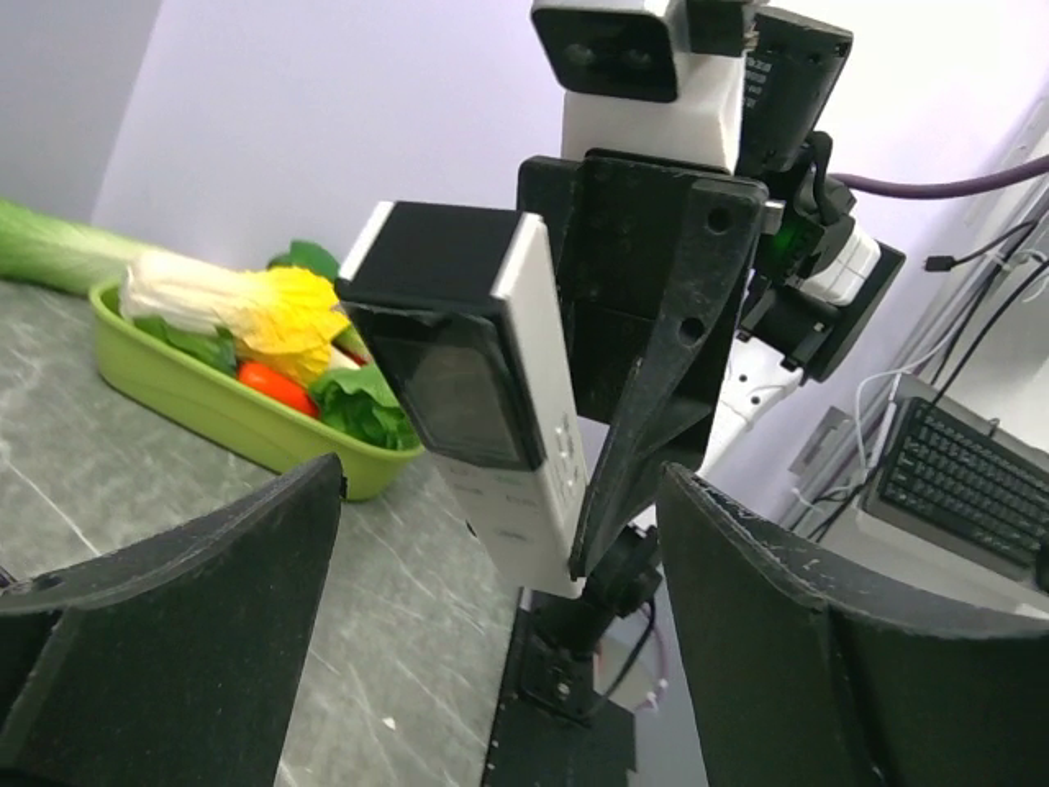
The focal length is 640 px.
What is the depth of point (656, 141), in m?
0.206
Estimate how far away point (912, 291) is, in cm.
79.5
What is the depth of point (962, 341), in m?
0.743
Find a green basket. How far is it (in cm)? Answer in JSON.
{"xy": [151, 373], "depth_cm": 58.7}
